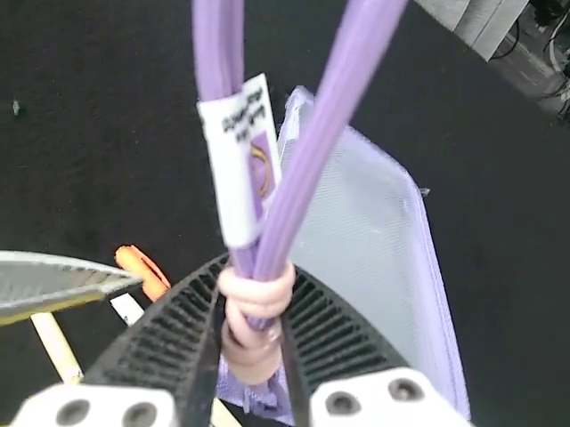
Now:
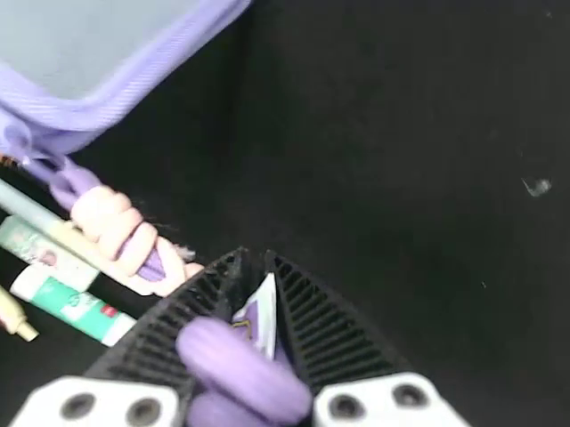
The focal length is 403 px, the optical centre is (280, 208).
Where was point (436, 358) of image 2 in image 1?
out of view
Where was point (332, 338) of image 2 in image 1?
on the gripper
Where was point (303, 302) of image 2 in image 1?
on the gripper
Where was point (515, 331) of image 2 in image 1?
out of view
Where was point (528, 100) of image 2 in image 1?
out of view
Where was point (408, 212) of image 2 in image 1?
out of view
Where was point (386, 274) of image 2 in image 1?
out of view
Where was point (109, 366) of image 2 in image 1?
on the gripper
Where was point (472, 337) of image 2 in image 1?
out of view
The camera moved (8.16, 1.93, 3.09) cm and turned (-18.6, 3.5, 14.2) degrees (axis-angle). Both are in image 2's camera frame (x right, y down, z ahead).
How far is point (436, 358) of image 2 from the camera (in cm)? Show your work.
Same point in image 1: out of view, so can't triangulate
Estimated depth ≈ 29.9 cm
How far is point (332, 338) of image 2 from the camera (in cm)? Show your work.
Same point in image 1: it moves with the camera, so can't triangulate
Estimated depth ≈ 9.5 cm
